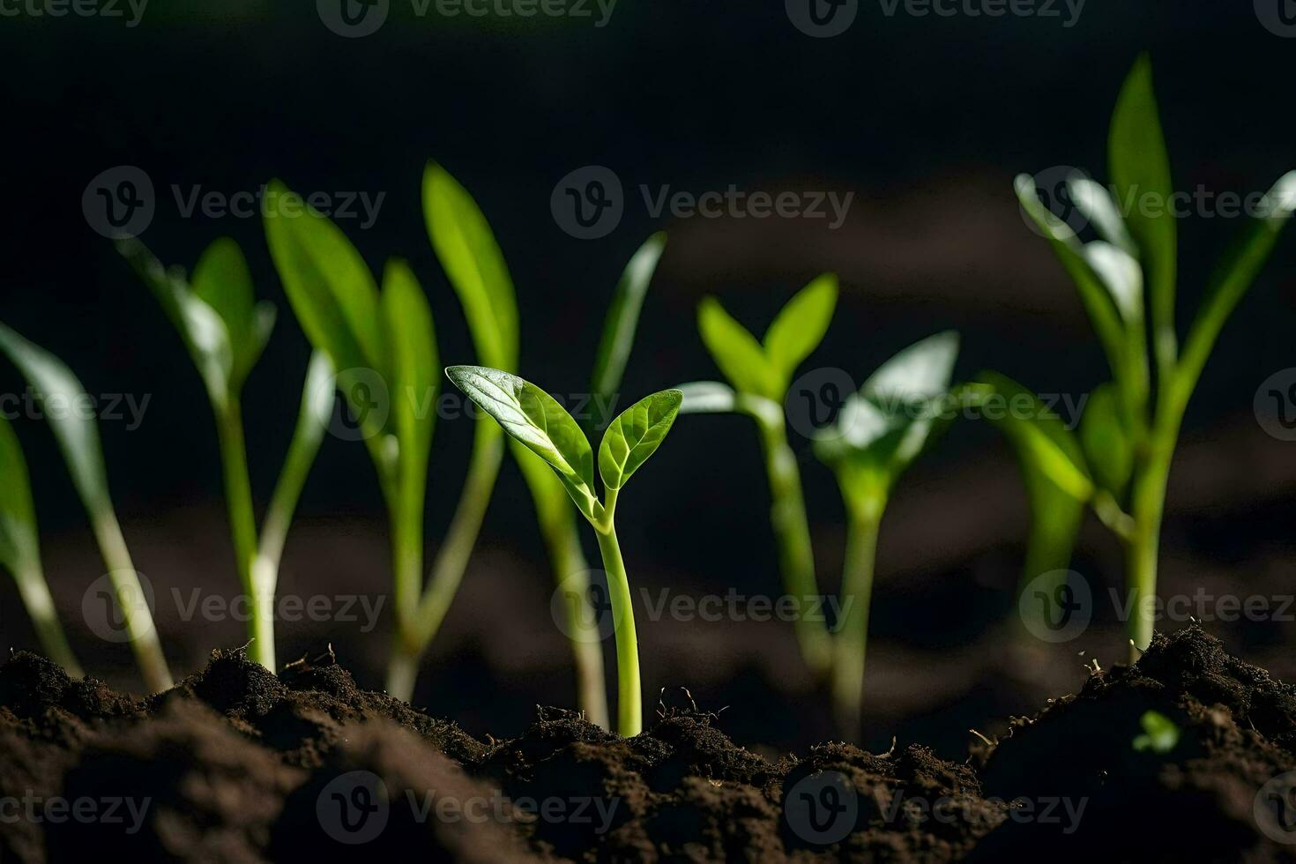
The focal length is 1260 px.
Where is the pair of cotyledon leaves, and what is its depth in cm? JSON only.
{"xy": [568, 434], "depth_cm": 13.1}
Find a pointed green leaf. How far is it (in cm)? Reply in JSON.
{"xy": [1149, 184], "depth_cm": 16.1}
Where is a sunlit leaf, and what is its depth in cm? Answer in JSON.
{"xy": [636, 435], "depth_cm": 13.0}
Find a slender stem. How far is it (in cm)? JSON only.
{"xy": [245, 532], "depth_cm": 16.5}
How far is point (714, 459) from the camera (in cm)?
22.3
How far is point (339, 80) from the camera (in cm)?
22.0
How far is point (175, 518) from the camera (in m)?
0.222
